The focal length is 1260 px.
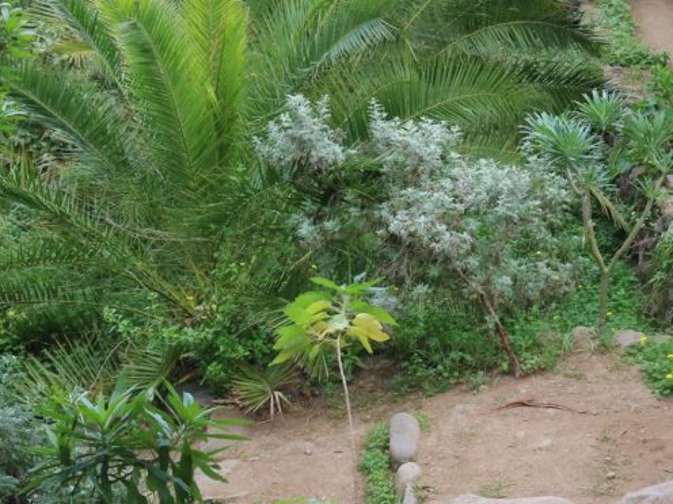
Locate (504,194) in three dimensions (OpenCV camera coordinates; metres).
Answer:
(1.22, -0.42, 9.06)

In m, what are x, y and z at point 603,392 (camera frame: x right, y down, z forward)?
(1.78, 0.94, 8.31)

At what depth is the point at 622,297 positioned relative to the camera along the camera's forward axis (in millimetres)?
10043

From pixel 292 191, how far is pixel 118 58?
72.3 inches

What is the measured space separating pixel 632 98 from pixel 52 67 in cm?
604

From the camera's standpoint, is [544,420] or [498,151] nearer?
[544,420]

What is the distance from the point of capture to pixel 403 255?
9168mm

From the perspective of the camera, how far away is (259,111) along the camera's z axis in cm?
994

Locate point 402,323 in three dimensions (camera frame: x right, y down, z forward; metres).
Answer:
(0.50, 0.53, 9.42)

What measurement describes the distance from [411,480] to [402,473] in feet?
0.48

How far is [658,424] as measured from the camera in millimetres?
7656

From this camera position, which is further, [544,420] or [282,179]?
[282,179]

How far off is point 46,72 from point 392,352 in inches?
137

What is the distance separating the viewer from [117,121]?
1031 cm

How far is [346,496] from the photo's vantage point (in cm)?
778

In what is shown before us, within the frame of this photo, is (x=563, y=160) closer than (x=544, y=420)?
No

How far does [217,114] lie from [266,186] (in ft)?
2.33

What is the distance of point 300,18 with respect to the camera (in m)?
10.1

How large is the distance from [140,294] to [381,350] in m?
2.03

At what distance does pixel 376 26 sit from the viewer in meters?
10.4

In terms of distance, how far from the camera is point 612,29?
16867 millimetres
